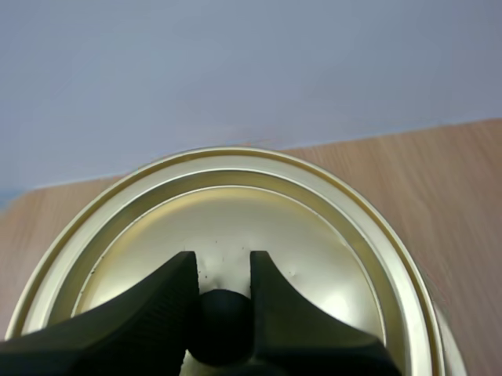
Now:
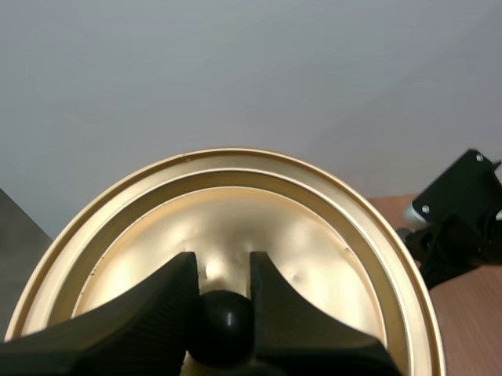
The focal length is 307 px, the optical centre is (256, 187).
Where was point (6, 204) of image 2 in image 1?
out of view
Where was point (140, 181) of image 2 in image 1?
moved
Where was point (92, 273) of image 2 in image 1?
moved
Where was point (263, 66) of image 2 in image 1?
out of view
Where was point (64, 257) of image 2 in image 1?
moved
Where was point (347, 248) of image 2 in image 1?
moved
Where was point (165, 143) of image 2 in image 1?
[42, 18]
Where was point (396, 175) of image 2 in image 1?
out of view
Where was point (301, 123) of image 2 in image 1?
out of view
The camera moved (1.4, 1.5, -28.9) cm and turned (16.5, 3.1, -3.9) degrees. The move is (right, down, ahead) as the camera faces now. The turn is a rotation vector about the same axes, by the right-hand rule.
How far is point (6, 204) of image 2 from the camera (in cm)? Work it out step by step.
Match in image 1: out of view, so can't triangulate
Depth ~ 161.5 cm
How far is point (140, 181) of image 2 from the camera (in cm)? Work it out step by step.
Match in image 1: it moved, so can't triangulate
Depth ~ 15.3 cm
